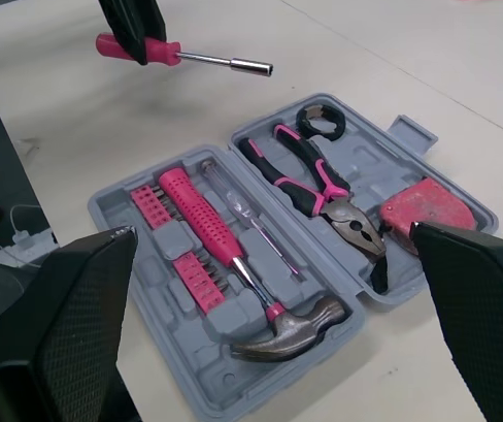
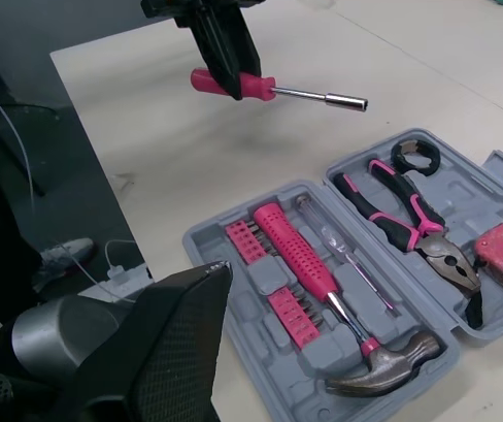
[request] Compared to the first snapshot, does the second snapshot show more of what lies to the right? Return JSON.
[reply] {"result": "no"}
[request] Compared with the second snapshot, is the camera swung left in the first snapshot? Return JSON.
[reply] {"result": "no"}
